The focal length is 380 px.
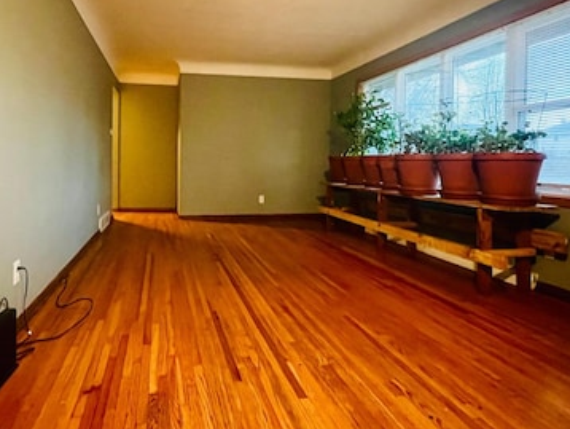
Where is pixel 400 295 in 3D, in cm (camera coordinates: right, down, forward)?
(72, 51, 265)

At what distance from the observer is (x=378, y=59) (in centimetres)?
452

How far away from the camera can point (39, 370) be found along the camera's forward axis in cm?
151

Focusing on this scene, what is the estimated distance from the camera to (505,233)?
314 cm

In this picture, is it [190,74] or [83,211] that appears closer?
[83,211]

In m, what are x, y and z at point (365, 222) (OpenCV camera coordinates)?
(0.77, 0.05, 3.95)

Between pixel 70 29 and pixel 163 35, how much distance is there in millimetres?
1485

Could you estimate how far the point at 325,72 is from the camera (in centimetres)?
564

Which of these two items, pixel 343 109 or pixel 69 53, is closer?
pixel 69 53

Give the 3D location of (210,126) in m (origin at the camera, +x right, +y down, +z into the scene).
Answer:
(-1.13, -1.32, 5.34)

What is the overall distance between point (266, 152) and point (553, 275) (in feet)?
12.4

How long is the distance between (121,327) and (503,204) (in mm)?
2460

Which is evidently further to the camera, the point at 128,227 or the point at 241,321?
the point at 128,227

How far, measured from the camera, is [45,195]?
2202mm

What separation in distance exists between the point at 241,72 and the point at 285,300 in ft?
13.0

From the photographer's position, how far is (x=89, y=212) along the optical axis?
367 centimetres

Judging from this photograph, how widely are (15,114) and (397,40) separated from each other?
380cm

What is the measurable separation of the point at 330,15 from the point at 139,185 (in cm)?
427

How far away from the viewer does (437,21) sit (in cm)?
355

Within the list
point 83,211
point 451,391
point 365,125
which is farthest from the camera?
point 365,125

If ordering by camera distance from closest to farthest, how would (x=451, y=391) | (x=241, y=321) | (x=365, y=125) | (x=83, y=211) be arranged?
(x=451, y=391), (x=241, y=321), (x=83, y=211), (x=365, y=125)

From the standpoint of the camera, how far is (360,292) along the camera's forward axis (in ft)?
8.76

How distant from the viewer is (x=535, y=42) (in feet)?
9.27
